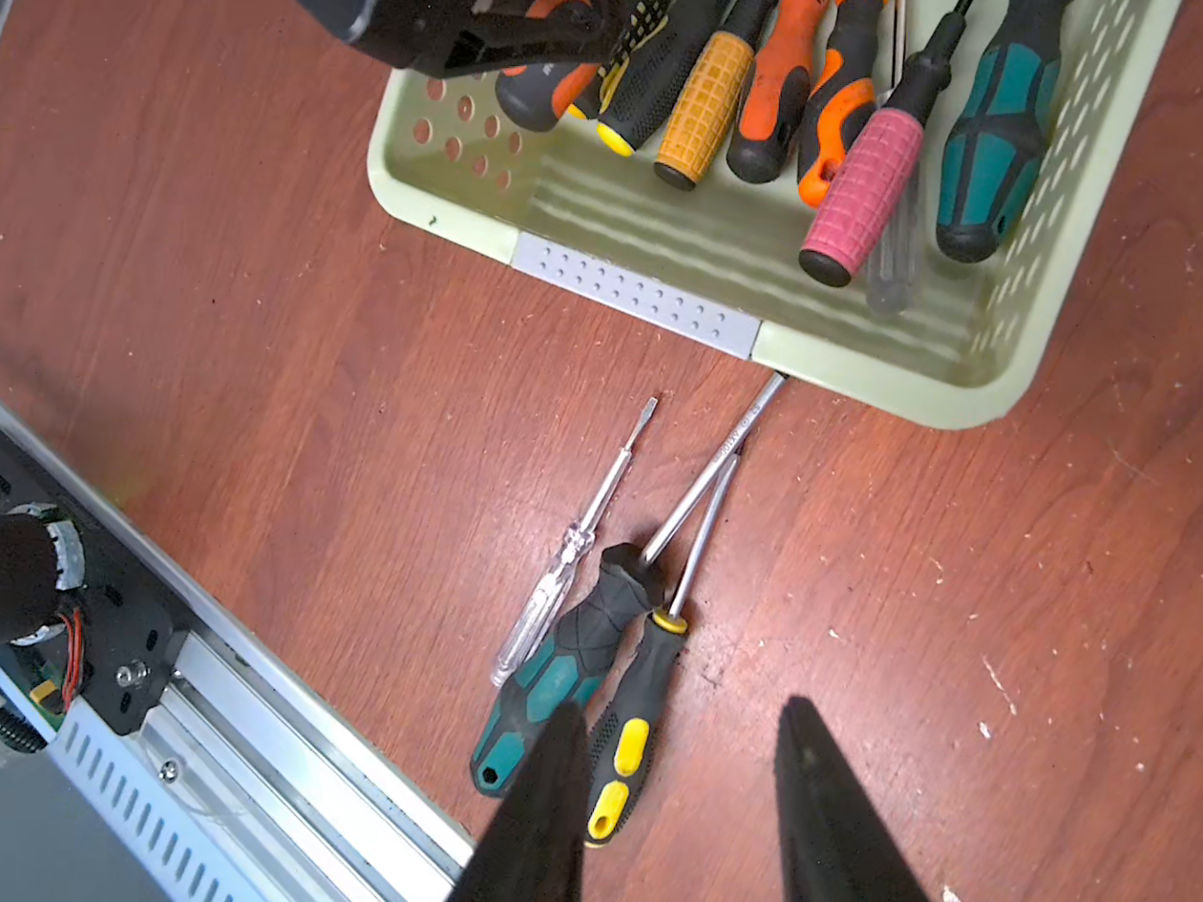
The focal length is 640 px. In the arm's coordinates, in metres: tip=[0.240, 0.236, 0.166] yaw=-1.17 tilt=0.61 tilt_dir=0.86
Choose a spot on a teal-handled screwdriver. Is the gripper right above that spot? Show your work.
Teal-handled screwdriver: at (562, 672)
Where the gripper would land: (802, 538)
Gap right in the picture ~ -0.088 m
Gap up in the picture ~ -0.046 m
Picture right, in the arm's axes = (cos(yaw), sin(yaw)) = (cos(-1.17), sin(-1.17)) = (0.390, -0.921)
Picture up, in the arm's axes = (-sin(yaw), cos(yaw)) = (0.921, 0.390)
Move = gap right * picture right + gap up * picture up = -0.088 * (0.390, -0.921) + (-0.046) * (0.921, 0.390) = (-0.077, 0.063) m
Goal = tip + move = (0.240, 0.236) + (-0.077, 0.063) = (0.163, 0.299) m
Length of the move = sqrt((-0.077)**2 + 0.063**2) = 0.099 m
Lined up (within 0.02 m)? 0.099 >= 0.02, so no
